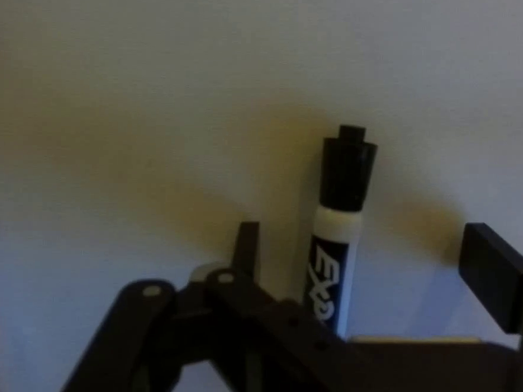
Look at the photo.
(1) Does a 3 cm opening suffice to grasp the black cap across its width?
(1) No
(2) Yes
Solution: (2) Yes
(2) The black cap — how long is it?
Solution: 2.9 cm
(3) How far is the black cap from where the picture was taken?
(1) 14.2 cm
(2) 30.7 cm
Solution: (1) 14.2 cm
